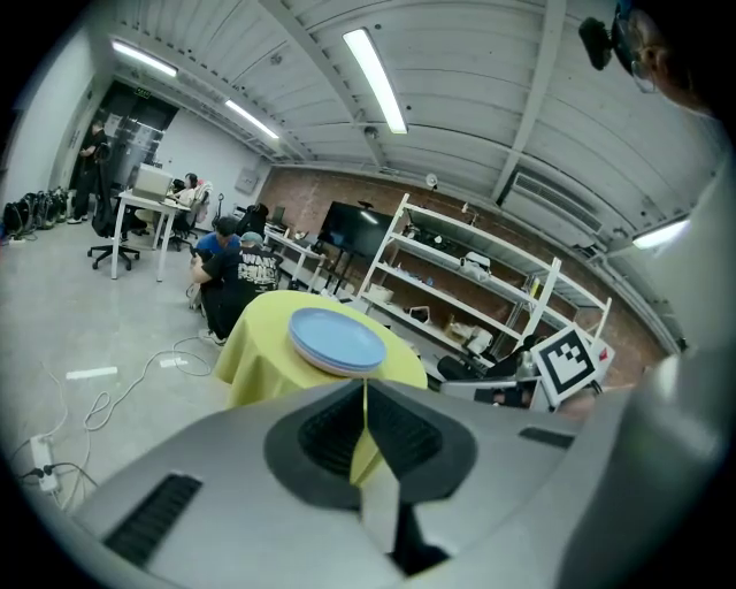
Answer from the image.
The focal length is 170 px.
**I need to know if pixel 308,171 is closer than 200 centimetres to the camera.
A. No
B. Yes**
A

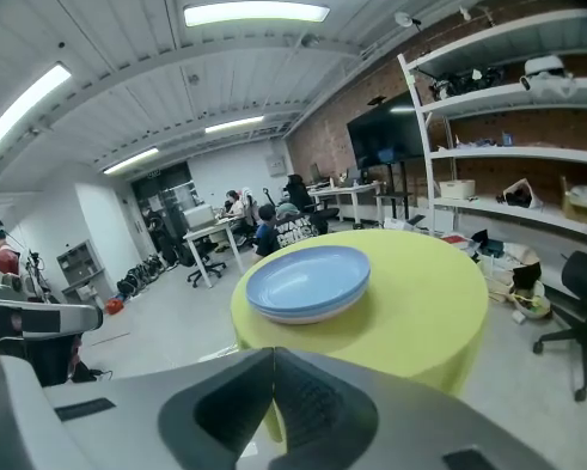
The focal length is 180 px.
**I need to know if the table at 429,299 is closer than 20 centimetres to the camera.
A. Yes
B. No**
B

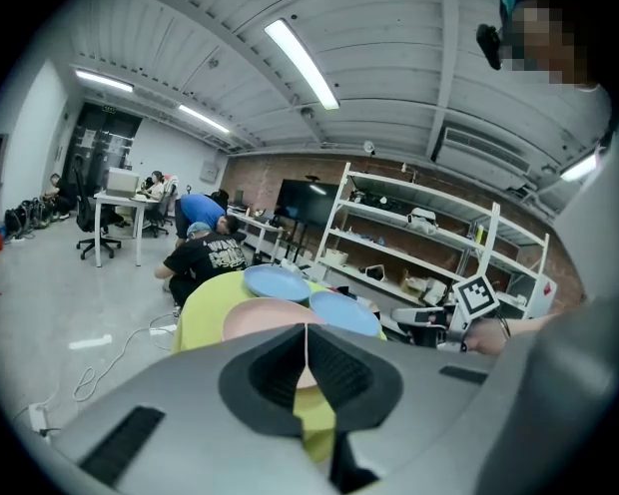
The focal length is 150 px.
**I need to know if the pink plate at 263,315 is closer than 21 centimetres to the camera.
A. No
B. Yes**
A

